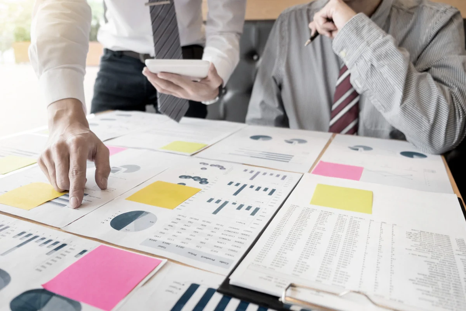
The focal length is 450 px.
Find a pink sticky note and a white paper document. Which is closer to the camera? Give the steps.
Pink sticky note: at (338, 170), depth ≈ 74.0 cm
White paper document: at (193, 215), depth ≈ 58.8 cm
Comparison: 58.8 < 74.0
Closer: white paper document
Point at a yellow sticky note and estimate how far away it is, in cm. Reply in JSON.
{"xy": [163, 194], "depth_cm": 64.2}
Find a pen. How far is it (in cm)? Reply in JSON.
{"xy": [316, 34], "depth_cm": 101.5}
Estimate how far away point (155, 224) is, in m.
0.569
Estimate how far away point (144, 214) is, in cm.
59.0
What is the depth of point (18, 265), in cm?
49.8
